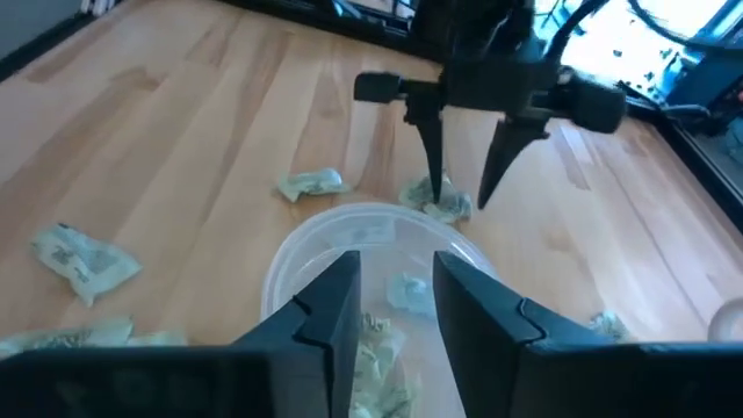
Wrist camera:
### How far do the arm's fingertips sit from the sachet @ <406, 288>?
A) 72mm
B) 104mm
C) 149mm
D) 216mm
C

